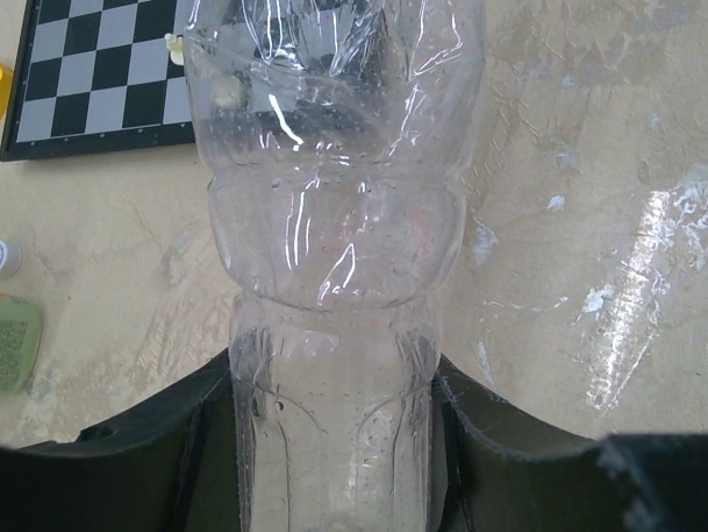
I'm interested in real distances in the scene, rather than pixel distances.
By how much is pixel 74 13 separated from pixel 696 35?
454mm

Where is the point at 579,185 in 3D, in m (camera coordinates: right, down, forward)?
(0.131, -0.046, 0.259)

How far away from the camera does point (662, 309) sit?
236 millimetres

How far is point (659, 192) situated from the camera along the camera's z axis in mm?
246

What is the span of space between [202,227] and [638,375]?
289mm

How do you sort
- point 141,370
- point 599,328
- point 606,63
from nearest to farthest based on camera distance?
1. point 599,328
2. point 606,63
3. point 141,370

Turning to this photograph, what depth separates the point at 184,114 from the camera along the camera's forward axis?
32.5cm

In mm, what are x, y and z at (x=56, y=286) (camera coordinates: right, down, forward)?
(-236, 17, 360)

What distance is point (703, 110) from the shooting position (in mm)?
246

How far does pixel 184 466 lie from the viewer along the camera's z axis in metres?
0.073

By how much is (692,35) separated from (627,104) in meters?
0.052

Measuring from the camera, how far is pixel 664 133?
250mm

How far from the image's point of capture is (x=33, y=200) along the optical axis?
383mm

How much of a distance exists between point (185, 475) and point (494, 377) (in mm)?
212

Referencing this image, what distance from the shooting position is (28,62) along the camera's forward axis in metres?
0.384

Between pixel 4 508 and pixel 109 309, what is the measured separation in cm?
33.6

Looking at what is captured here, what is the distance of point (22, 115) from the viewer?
1.230 ft

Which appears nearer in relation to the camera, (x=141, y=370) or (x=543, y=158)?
(x=543, y=158)

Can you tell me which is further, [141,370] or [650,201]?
[141,370]

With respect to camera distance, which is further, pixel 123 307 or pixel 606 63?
pixel 123 307

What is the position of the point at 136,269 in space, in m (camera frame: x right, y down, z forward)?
(-0.162, 0.003, 0.340)

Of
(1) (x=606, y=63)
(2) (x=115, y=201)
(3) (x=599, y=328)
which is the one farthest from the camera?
(2) (x=115, y=201)

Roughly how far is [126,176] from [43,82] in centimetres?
11.3
